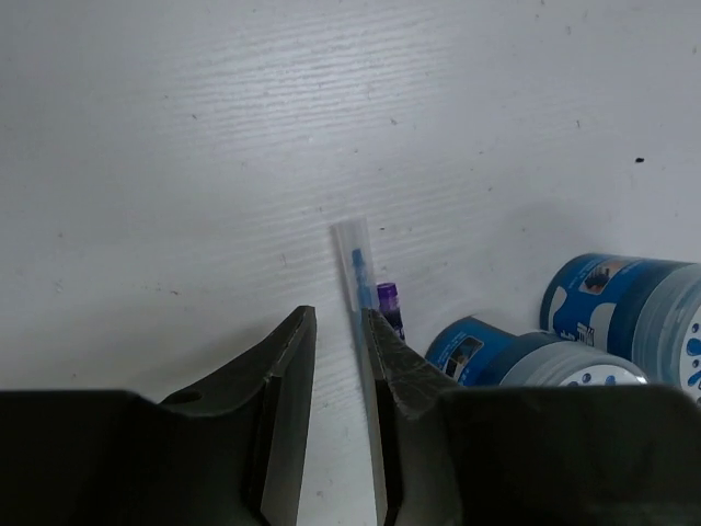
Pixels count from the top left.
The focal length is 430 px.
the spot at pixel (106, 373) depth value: 6.3 inches
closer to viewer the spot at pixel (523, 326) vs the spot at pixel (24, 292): the spot at pixel (24, 292)
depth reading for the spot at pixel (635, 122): 8.7 inches
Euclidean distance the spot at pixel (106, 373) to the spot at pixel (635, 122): 10.8 inches
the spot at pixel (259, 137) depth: 6.5 inches
